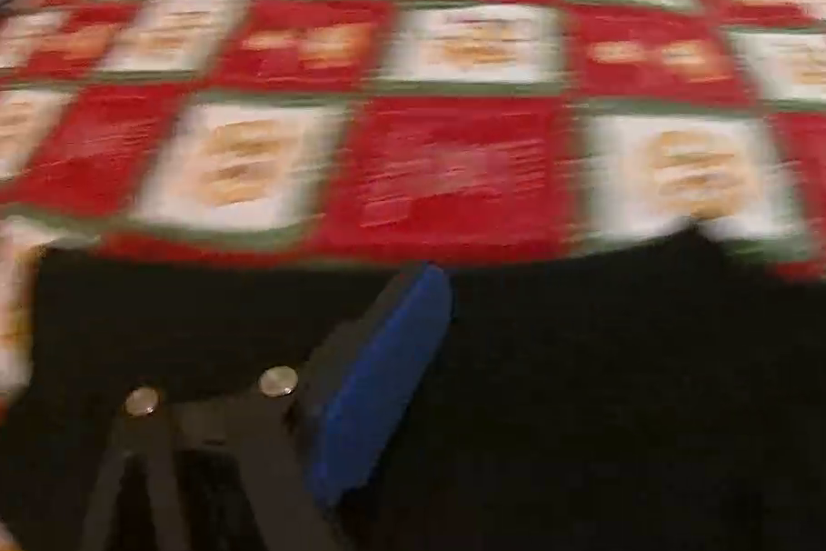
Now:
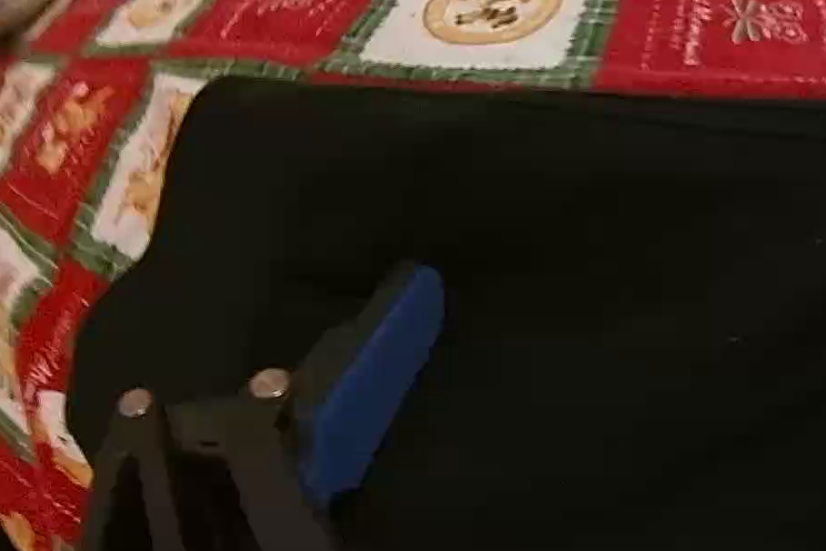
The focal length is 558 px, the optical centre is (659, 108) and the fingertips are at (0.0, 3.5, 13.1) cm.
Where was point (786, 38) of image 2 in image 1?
[472, 189]
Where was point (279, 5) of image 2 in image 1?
[85, 150]
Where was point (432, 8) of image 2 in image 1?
[192, 164]
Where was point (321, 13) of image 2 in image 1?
[113, 162]
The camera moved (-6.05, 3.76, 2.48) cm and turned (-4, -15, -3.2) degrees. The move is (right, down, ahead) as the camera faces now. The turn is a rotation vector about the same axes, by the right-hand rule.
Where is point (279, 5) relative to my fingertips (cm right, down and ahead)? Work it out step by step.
Match in image 1: (85, 150)
Lens distortion: too large to triangulate
Estimated depth ≈ 19.5 cm
Right of the camera ≈ -16.3 cm
Down from the camera ≈ -4.4 cm
From the fingertips = (right, down, depth) - fingertips = (-16.3, -4.4, 19.5) - (0.0, 3.5, 13.1) = (-16.3, -7.9, 6.4) cm
Between the fingers? no
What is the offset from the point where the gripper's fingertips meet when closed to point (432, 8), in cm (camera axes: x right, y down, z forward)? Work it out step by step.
Match in image 1: (192, 164)
Lens distortion: too large to triangulate
Estimated depth ≈ 19.6 cm
Right of the camera ≈ -8.6 cm
Down from the camera ≈ -3.8 cm
From the fingertips = (right, down, depth) - fingertips = (-8.6, -3.8, 19.6) - (0.0, 3.5, 13.1) = (-8.6, -7.3, 6.5) cm
Between the fingers? no
